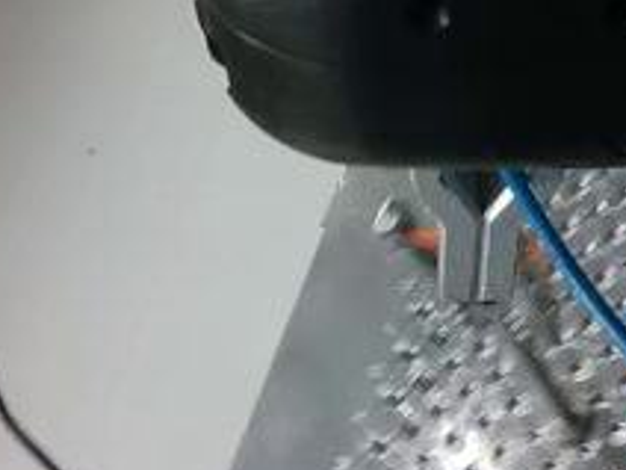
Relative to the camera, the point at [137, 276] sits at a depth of 1.38 meters.
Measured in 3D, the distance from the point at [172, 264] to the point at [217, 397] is 0.23 meters.
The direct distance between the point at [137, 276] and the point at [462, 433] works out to 1.08 meters.
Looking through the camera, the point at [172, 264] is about 1.36 meters away.
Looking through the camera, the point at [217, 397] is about 1.25 meters away.
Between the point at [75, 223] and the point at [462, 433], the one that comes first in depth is the point at [462, 433].
